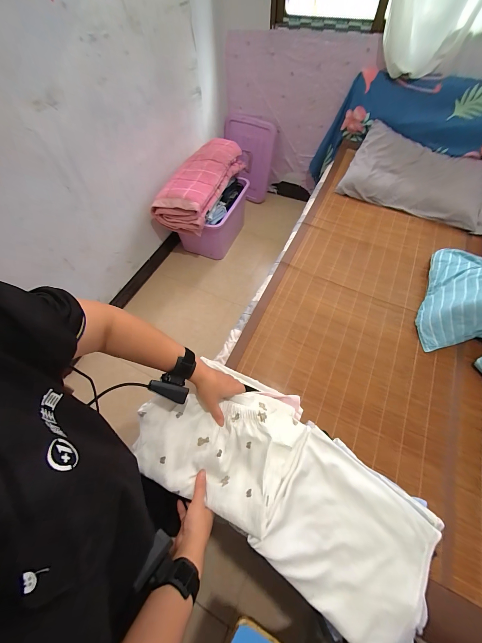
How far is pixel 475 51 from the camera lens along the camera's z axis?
3.611ft

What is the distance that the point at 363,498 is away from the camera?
46.7 cm

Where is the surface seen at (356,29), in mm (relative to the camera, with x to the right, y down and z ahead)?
(549, -1381, 1199)

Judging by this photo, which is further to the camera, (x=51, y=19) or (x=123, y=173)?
(x=123, y=173)

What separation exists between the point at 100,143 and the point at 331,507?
155.4cm

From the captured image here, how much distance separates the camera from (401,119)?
1310 mm

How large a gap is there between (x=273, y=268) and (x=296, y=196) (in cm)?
123.2

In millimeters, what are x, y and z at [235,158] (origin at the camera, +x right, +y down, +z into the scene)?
(-35, -1019, 1587)

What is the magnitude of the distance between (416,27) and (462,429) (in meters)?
1.646

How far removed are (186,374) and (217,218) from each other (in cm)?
128.4

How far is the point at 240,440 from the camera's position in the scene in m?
0.470

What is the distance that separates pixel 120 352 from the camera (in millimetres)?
401

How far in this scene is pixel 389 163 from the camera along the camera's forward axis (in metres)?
1.326

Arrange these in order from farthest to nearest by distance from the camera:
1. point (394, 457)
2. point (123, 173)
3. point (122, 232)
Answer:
point (122, 232), point (123, 173), point (394, 457)

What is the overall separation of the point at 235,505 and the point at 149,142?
1.491 m

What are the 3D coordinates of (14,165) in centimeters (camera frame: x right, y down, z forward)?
(-80.5, -54.9, 89.1)

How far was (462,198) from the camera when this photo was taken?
1.247 meters

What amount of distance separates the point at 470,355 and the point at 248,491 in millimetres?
964

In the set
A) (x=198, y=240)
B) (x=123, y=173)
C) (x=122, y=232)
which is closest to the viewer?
(x=123, y=173)

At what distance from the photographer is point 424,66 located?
1.171 m

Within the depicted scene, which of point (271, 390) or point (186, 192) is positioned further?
point (186, 192)

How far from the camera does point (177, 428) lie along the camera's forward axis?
48.3 centimetres

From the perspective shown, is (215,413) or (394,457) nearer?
(215,413)
